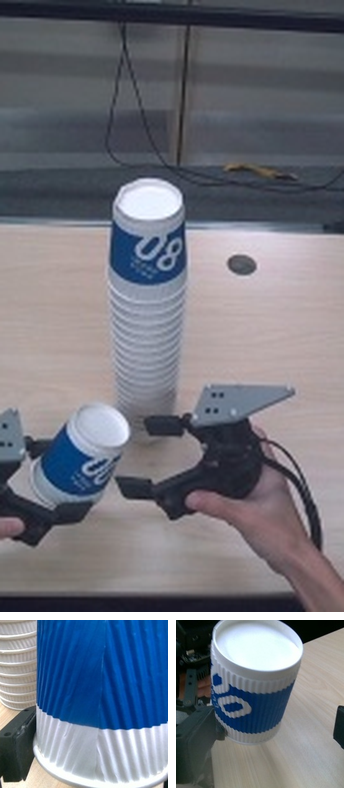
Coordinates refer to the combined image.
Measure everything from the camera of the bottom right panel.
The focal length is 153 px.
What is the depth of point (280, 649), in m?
0.103
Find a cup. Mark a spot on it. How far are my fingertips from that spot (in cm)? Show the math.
Where the fingertips would meet: pixel (273, 712), depth ≈ 11.2 cm
Cup: pixel (253, 690), depth ≈ 9.7 cm
Ahead = object depth − fingertip depth = 9.7 − 11.2 = -1.5 cm
Right of the fingertips ≈ -1.4 cm
Down from the fingertips ≈ -1.5 cm
Total distance = √(ahead² + right² + down²) = √((-1.5)² + (-1.4)² + (-1.5)²) = 2.5 cm
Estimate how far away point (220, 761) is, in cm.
24.8
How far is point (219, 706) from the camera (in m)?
0.120
